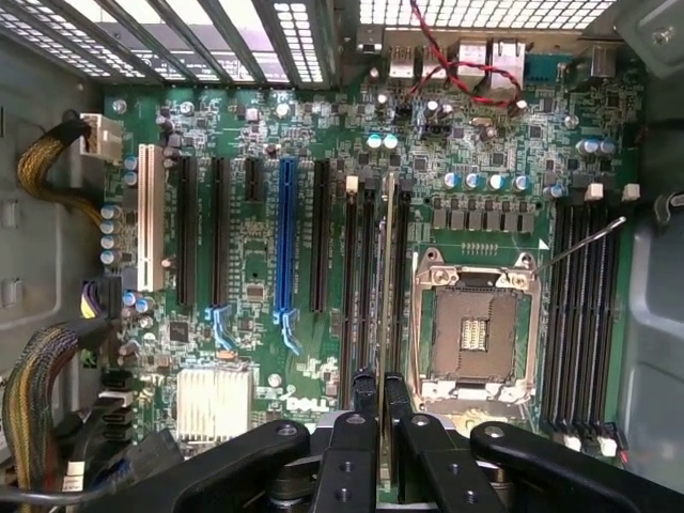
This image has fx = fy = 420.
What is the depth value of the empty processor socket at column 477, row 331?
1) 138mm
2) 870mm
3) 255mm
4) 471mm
3)

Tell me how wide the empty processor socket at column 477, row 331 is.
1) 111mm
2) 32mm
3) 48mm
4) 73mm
3)

